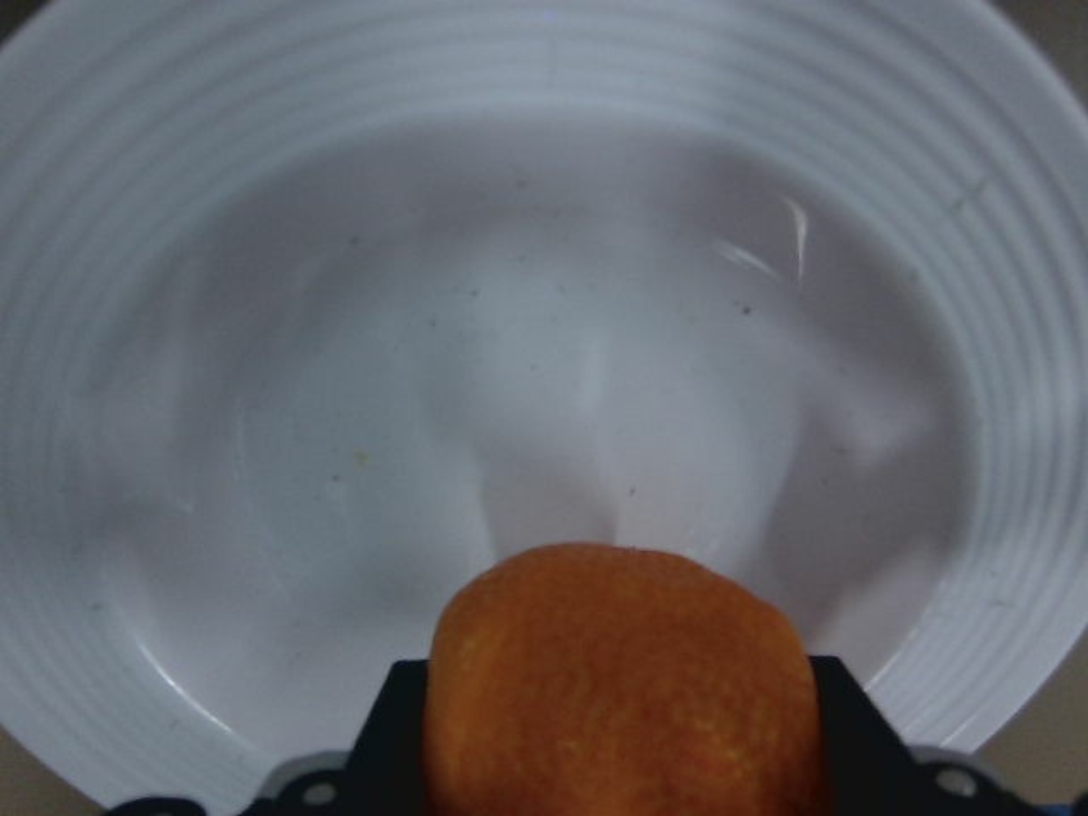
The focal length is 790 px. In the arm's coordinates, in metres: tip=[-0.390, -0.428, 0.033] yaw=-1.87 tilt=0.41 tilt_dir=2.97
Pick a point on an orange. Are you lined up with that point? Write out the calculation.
Orange: pixel (609, 680)
Going straight down, the gripper lands at: (595, 606)
Error right in the image ≈ -0.005 m
Error up in the image ≈ 0.039 m (measured in the arm's xy plane; from this camera angle, the point appears below the landing spot)
Image right, in the arm's axes = (cos(yaw), sin(yaw)) = (cos(-1.87), sin(-1.87)) = (-0.295, -0.956)
Image up, in the arm's axes = (-sin(yaw), cos(yaw)) = (0.956, -0.295)
Move = error right · image right + error up · image up = -0.005 · (-0.295, -0.956) + 0.039 · (0.956, -0.295) = (0.039, -0.007) m
Goal = tip + move = (-0.390, -0.428) + (0.039, -0.007) = (-0.351, -0.435) m
Distance to move = √(0.039² + (-0.007)²) = 0.040 m
Lined up (within 0.02 m)? 0.040 ≥ 0.02, so no
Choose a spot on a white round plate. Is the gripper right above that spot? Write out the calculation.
White round plate: pixel (395, 293)
Going straight down, the gripper lands at: (595, 606)
Error right in the image ≈ -0.038 m
Error up in the image ≈ 0.076 m
Image right, in the arm's axes = (cos(yaw), sin(yaw)) = (cos(-1.87), sin(-1.87)) = (-0.295, -0.956)
Image up, in the arm's axes = (-sin(yaw), cos(yaw)) = (0.956, -0.295)
Move = error right · image right + error up · image up = -0.038 · (-0.295, -0.956) + 0.076 · (0.956, -0.295) = (0.084, 0.014) m
Goal = tip + move = (-0.390, -0.428) + (0.084, 0.014) = (-0.306, -0.414) m
Distance to move = √(0.084² + 0.014²) = 0.085 m
Lined up (within 0.02 m)? 0.085 ≥ 0.02, so no
